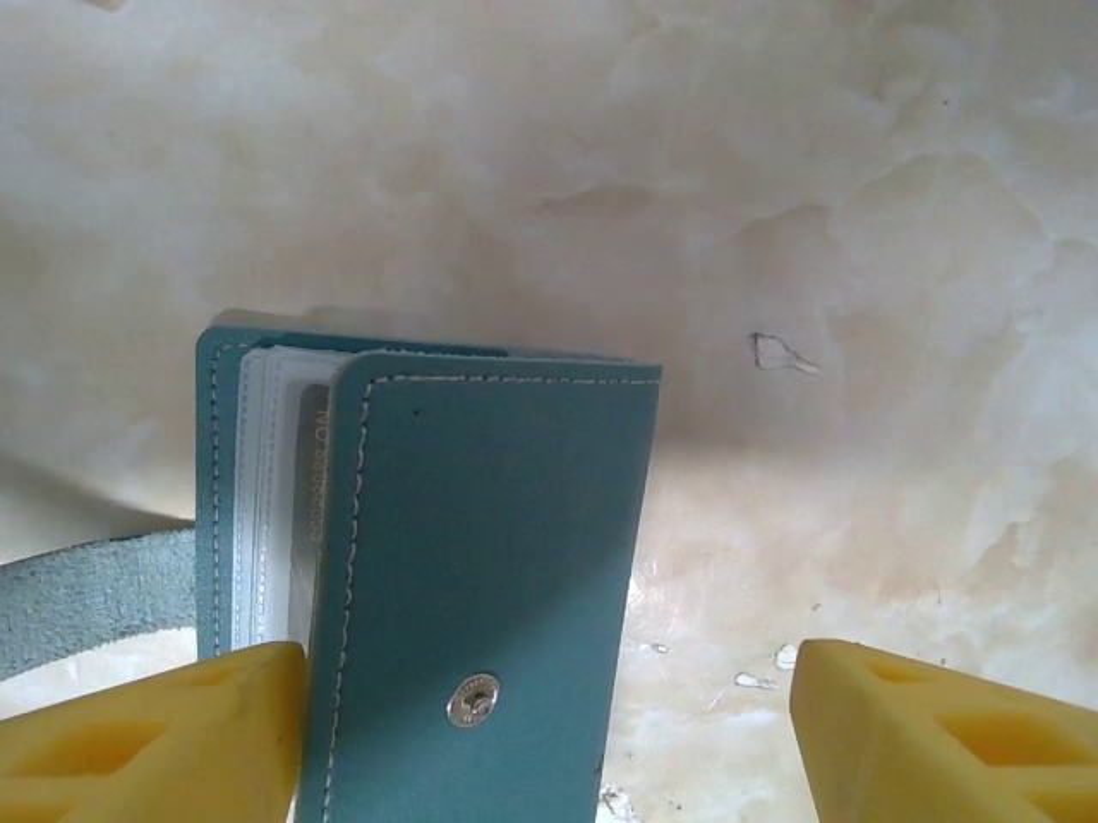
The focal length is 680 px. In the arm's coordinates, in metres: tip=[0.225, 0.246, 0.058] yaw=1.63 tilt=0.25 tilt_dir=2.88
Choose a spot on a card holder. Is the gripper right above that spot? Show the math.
Card holder: pixel (464, 573)
Where the gripper would land: (545, 617)
Offset right in the image: about -0.012 m
Offset up in the image: about 0.013 m
Image right, in the arm's axes = (cos(yaw), sin(yaw)) = (cos(1.63), sin(1.63)) = (-0.059, 0.998)
Image up, in the arm's axes = (-sin(yaw), cos(yaw)) = (-0.998, -0.059)
Move = offset right * image right + offset up * image up = -0.012 * (-0.059, 0.998) + 0.013 * (-0.998, -0.059) = (-0.012, -0.013) m
New position = tip + move = (0.225, 0.246) + (-0.012, -0.013) = (0.213, 0.233) m
Length of the move = sqrt((-0.012)^2 + (-0.013)^2) = 0.018 m
Lined up (within 0.02 m)? 0.018 < 0.02, so yes
